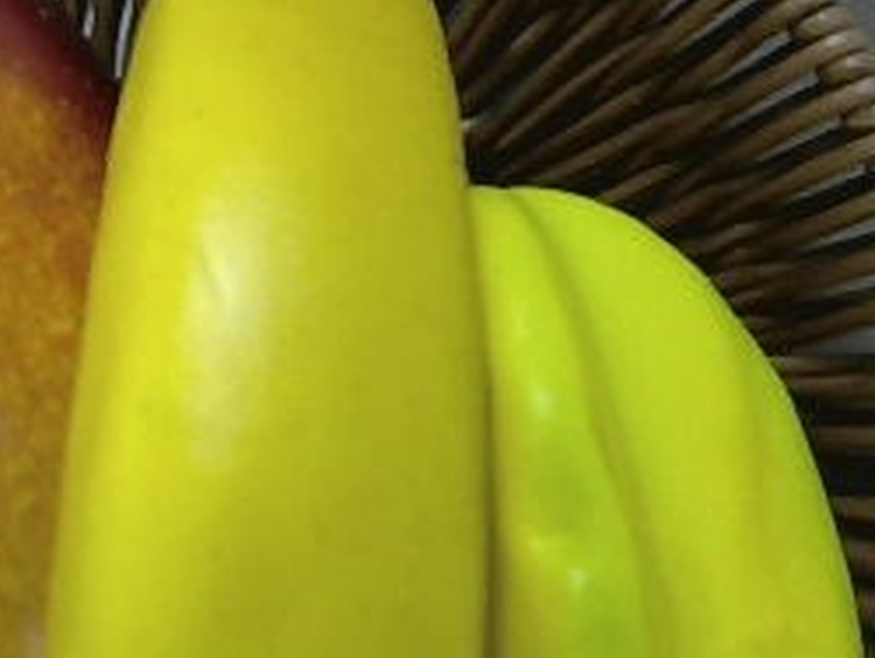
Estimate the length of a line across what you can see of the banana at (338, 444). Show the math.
Actual size ≈ 3.4 cm
Edges: (75, 419), (483, 458)
Size in the image = √((483 − 75)² + (458 − 419)²) = 410 px
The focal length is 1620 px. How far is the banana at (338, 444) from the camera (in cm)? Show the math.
Depth = focal length × actual size ÷ size in the image = 1620 × 3.4 ÷ 410 = 13.4 cm
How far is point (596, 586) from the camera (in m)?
0.135
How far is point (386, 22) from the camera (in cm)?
15.5
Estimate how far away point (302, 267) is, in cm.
13.3
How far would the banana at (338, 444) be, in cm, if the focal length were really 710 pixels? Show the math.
Depth = focal length × actual size ÷ size in the image = 710 × 3.4 ÷ 410 = 5.9 cm
